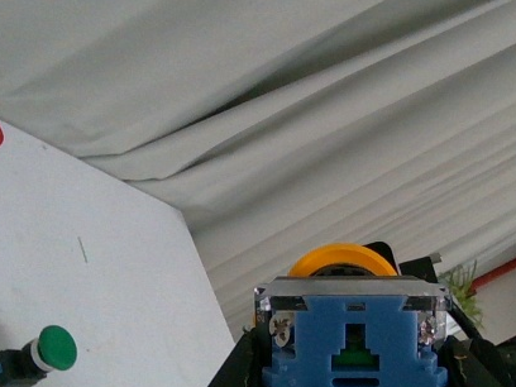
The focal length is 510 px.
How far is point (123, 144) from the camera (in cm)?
71.4
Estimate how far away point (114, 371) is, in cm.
57.2
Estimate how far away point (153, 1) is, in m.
0.51
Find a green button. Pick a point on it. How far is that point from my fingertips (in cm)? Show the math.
Where the fingertips would meet: at (342, 334), depth ≈ 10.2 cm
Green button: at (57, 344), depth ≈ 39.5 cm
Ahead = object depth - fingertip depth = 39.5 - 10.2 = 29.3 cm
Right of the fingertips ≈ -19.8 cm
Down from the fingertips ≈ 7.0 cm
Total distance = √(ahead² + right² + down²) = √(29.3² + (-19.8)² + 7.0²) = 36.0 cm
